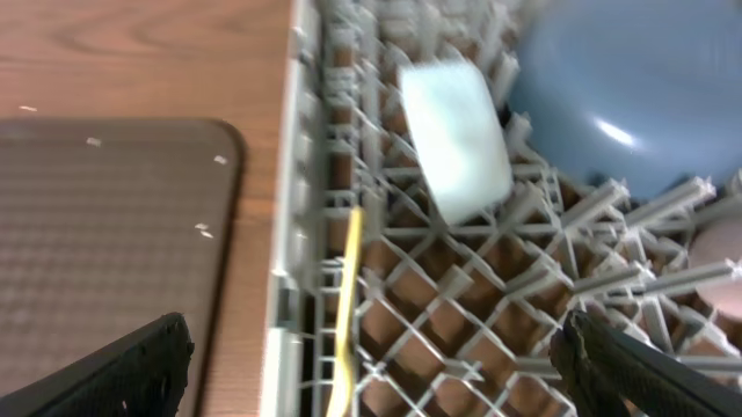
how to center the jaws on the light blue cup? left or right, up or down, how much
right 175 millimeters, up 38 millimeters
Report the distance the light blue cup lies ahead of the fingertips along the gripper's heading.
191 millimeters
